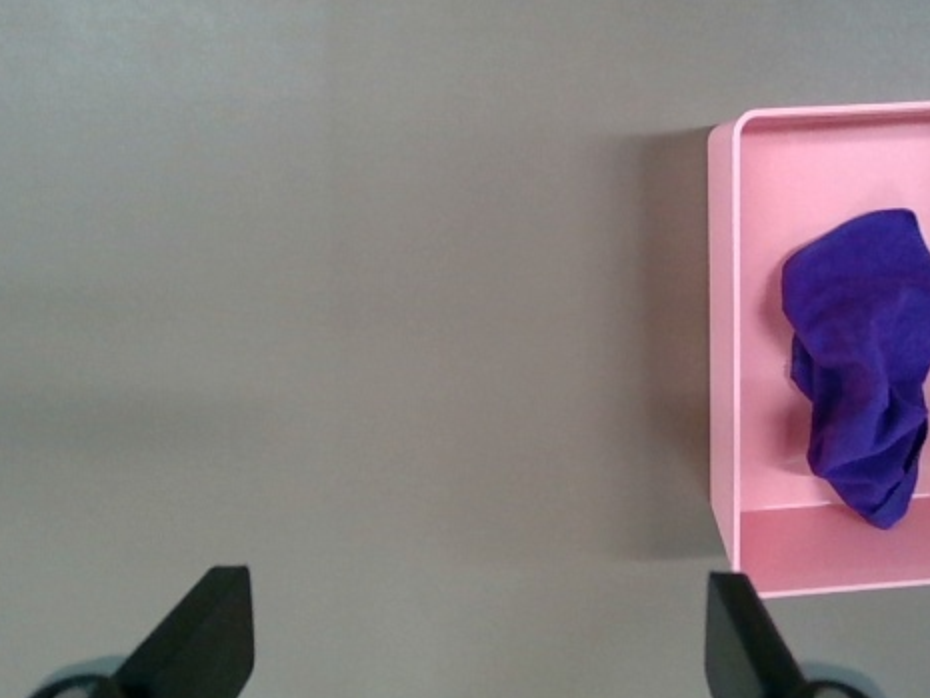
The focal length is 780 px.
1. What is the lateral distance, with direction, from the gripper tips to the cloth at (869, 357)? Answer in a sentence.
To be in line with the cloth, the fingertips should slide 23.8 cm right.
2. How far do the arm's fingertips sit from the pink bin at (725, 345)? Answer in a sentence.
Distance from the claw tips to the pink bin is estimated at 38.6 cm.
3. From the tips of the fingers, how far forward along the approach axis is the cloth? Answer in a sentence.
In the pointing direction, the distance still to close between the jaws and the cloth is 35.9 cm.
